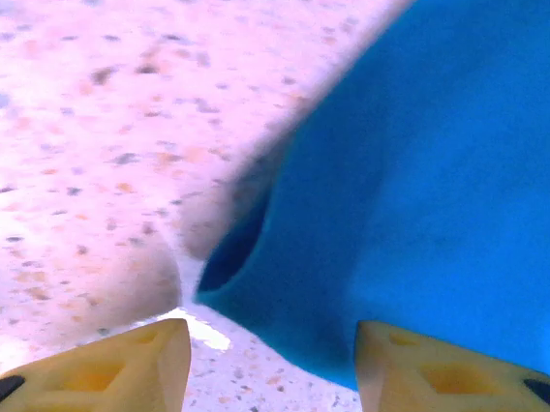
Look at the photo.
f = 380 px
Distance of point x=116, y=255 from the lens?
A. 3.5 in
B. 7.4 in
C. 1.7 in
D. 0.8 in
A.
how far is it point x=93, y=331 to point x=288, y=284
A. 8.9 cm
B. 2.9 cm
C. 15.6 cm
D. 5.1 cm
D.
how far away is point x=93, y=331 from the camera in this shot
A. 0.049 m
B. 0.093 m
B.
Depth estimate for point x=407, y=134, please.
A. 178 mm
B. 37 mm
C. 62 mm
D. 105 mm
D.
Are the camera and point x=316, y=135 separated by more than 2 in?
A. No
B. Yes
B.
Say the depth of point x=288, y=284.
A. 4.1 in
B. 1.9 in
A.
